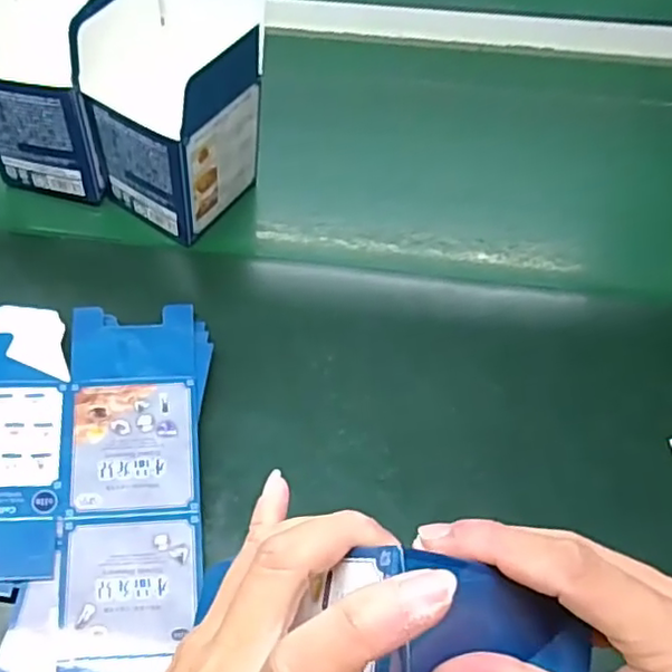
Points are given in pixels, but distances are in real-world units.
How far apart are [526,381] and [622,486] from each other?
86mm

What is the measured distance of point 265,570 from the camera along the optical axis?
19.2 centimetres

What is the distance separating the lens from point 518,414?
46.5cm

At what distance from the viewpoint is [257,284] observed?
489 millimetres

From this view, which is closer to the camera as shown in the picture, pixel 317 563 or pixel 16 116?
pixel 317 563

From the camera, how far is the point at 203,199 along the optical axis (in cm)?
48.5

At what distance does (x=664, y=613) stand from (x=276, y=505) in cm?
12.6

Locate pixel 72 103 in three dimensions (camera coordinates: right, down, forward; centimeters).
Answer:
(-17.2, -14.7, 45.0)

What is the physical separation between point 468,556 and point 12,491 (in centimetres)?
28.1

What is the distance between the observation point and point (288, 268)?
501 millimetres

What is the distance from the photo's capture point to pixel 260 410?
0.441 m

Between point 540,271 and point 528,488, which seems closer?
point 528,488

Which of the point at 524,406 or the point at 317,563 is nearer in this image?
the point at 317,563

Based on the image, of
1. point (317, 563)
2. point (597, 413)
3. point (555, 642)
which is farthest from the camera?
point (597, 413)

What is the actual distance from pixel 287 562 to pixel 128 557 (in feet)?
0.680

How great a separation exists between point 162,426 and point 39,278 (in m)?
0.156

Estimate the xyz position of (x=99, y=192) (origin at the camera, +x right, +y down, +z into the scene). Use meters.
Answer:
(-0.175, -0.103, 0.506)

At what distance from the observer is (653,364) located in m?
0.485

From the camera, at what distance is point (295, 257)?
50.7 centimetres

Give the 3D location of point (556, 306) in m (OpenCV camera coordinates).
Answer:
(0.143, -0.015, 0.500)

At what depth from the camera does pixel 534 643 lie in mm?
224

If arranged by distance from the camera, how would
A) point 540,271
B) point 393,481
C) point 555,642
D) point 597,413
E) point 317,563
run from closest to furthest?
point 317,563, point 555,642, point 393,481, point 597,413, point 540,271

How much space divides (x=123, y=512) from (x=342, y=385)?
0.537 feet
